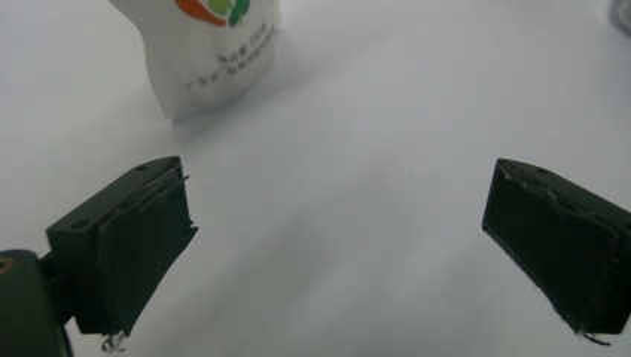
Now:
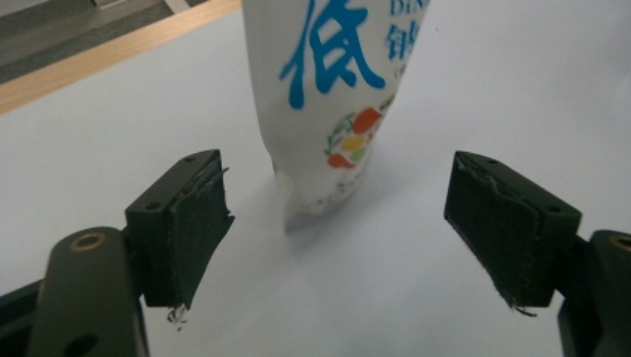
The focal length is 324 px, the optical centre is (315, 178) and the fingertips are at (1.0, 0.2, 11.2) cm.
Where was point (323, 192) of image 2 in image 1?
[202, 67]
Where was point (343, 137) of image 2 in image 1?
out of view
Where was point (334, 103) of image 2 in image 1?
out of view
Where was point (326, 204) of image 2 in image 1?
[215, 88]
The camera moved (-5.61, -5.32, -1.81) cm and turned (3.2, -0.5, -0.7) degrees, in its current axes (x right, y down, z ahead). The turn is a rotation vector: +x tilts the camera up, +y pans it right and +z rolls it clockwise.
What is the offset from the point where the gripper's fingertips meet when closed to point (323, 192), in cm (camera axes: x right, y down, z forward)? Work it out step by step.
In image 1: (202, 67)
Lens distortion: small
Corrected for the turn = (202, 67) rotated by (-3.2, 0.5, 0.7) degrees = (208, 86)
Shift in x = 208 − 323 = -115 px
Pixels from centre = 208 − 315 = -107 px
Depth = (focal length × move right − pixels from centre × move ahead) ÷ shift = (324 × (-5.61) − (-107) × (-1.81)) ÷ (-115) = (-1817.64 − 193.67) ÷ (-115) = -2011.31 ÷ (-115) = 17.5 cm
Right of the camera = (x − centre x) × depth ÷ focal length = (323 − 315) × 17.5 ÷ 324 = 0.4 cm
Down from the camera = (y − centre y) × depth ÷ focal length = (192 − 178) × 17.5 ÷ 324 = 0.8 cm
Offset = (right, down, depth) − fingertips = (0.4, 0.8, 17.5) − (1.0, 0.2, 11.2) = (-0.6, 0.6, 6.3) cm
Would the fingertips close on that exact spot? no
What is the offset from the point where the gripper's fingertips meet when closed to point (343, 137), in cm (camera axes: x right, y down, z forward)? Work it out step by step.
In image 1: out of view, so can't triangulate
Depth ≈ 13.6 cm
Right of the camera = (x − centre x) × depth ÷ focal length = (343 − 315) × 13.6 ÷ 324 = 1.2 cm
Down from the camera = (y − centre y) × depth ÷ focal length = (137 − 178) × 13.6 ÷ 324 = -1.7 cm
Offset = (right, down, depth) − fingertips = (1.2, -1.7, 13.6) − (1.0, 0.2, 11.2) = (0.2, -1.9, 2.4) cm
Would the fingertips close on that exact spot? no
